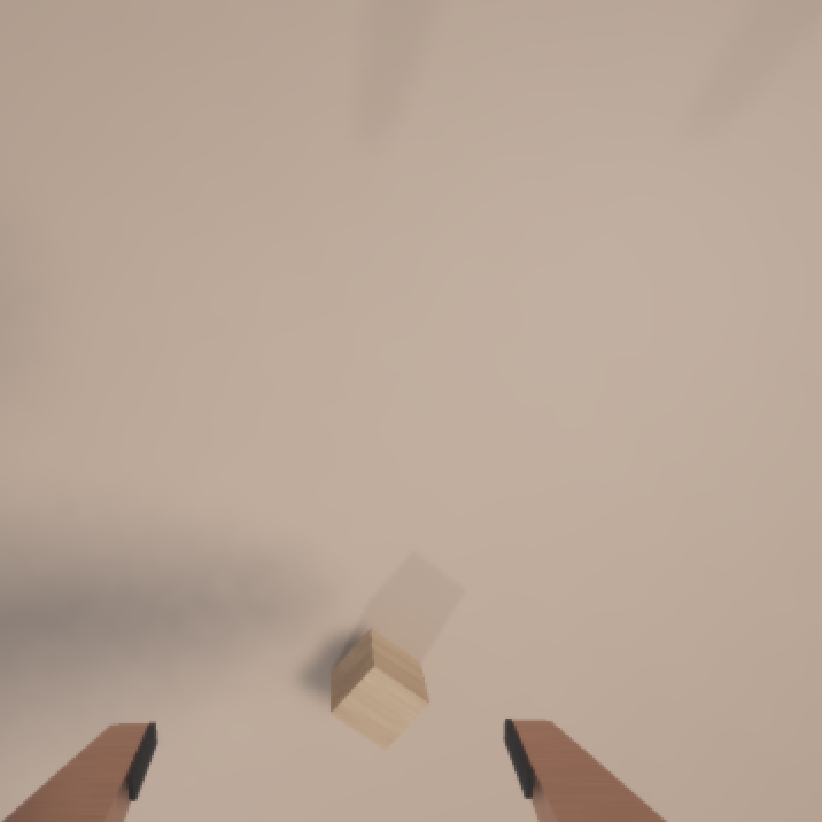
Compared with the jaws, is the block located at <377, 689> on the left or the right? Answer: right
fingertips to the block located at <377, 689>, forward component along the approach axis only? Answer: 6.1cm
